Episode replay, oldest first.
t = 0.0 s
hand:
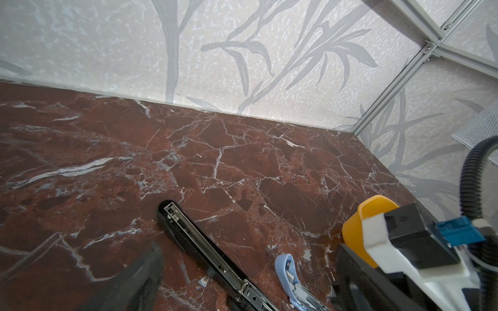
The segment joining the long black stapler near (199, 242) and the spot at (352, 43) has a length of 647 mm.
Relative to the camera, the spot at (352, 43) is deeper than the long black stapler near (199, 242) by 314 mm.
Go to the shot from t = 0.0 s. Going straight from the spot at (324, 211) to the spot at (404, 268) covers 256 mm.
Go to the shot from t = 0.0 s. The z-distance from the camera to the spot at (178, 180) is 296 mm.
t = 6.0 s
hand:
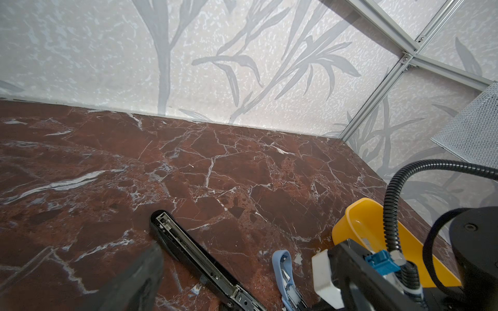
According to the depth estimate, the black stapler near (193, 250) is 226 mm from the camera.
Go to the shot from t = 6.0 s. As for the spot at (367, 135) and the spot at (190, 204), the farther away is the spot at (367, 135).
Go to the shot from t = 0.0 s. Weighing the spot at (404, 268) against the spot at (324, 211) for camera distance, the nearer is the spot at (404, 268).
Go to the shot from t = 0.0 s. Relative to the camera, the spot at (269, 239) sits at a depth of 287 mm.
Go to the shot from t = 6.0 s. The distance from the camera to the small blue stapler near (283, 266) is 269 mm.
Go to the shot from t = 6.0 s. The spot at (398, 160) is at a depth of 695 mm.
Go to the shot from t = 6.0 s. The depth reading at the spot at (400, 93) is 696 mm.
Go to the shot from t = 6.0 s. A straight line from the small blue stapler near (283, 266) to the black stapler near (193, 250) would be 139 mm long.
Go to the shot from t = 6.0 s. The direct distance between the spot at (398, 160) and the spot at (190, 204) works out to 805 mm.
